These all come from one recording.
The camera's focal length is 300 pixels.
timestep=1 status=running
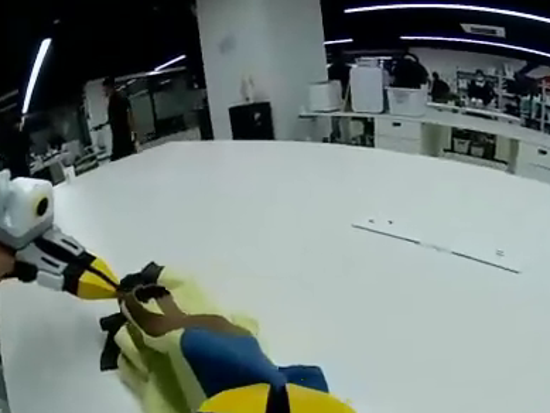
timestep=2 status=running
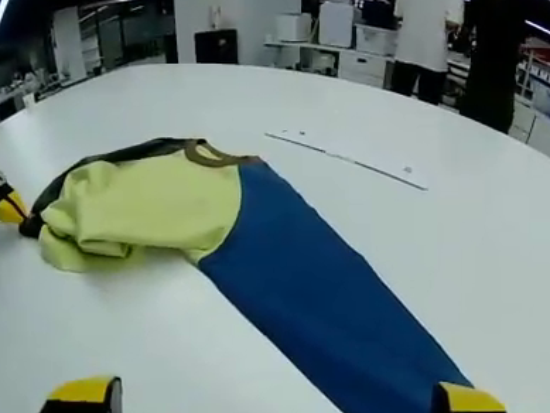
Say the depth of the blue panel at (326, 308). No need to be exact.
Approx. 23 centimetres.
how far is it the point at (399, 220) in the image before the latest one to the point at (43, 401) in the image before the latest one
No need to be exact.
Approx. 60 centimetres.
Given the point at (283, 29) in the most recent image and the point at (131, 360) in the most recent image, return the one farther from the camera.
The point at (283, 29) in the most recent image.
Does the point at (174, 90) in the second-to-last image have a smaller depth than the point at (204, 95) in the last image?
No.
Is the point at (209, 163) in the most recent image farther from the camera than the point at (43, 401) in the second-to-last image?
Yes.
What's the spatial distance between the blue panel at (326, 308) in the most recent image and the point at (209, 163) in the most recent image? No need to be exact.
Approx. 28 centimetres.
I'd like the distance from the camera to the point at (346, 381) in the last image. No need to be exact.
Approx. 18 centimetres.
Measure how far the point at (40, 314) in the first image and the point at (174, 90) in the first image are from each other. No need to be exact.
Approx. 543 centimetres.
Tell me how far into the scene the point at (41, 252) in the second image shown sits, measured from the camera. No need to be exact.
Approx. 28 centimetres.
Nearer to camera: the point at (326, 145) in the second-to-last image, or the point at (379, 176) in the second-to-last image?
The point at (379, 176) in the second-to-last image.
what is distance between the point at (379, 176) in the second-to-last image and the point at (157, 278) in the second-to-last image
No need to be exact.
Approx. 62 centimetres.
